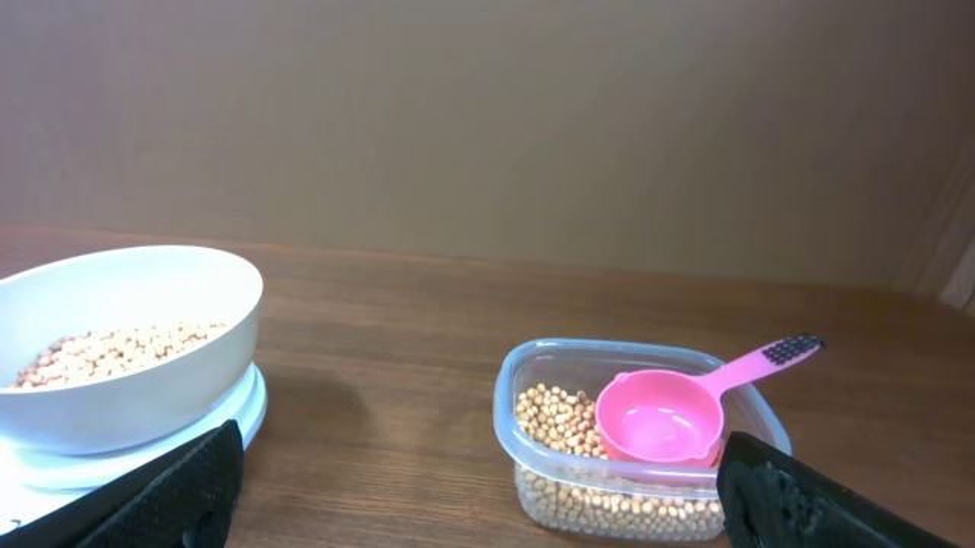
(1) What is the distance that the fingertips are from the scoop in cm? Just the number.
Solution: 26.8
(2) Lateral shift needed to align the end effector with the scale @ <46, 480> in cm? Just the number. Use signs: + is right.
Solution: -23.4
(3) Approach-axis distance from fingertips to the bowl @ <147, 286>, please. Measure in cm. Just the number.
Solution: 25.8
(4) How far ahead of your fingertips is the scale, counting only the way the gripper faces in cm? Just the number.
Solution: 11.9
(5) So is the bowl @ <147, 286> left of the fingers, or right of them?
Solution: left
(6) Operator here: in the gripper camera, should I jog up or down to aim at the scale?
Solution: down
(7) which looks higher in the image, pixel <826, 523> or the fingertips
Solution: the fingertips
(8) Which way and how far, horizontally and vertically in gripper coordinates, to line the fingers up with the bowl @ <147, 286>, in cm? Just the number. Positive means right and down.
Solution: [-25.5, 9.2]
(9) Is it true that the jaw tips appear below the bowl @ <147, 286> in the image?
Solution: yes
